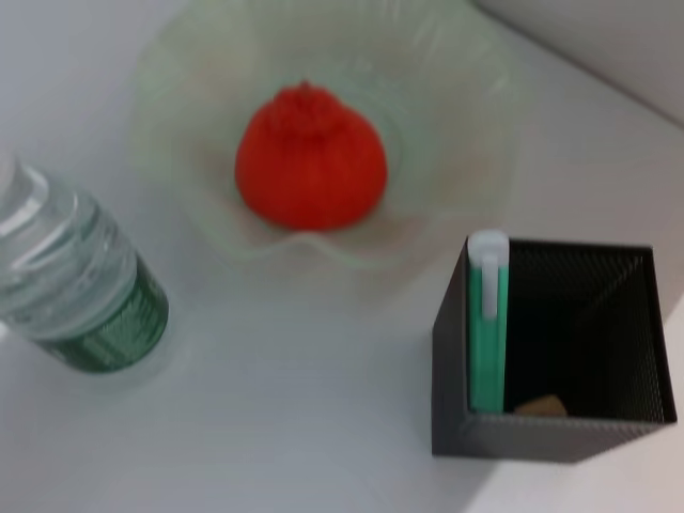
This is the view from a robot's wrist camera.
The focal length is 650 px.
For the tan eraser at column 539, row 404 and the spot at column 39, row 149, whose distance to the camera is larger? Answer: the spot at column 39, row 149
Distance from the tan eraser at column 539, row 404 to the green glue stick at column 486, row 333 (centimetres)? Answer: ~8.3 cm
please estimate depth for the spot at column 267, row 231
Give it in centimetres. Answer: ~35.3 cm
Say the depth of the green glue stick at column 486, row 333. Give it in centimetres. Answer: ~26.0 cm
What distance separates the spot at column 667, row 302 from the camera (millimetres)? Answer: ~360 mm
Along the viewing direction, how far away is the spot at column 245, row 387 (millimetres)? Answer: ~335 mm
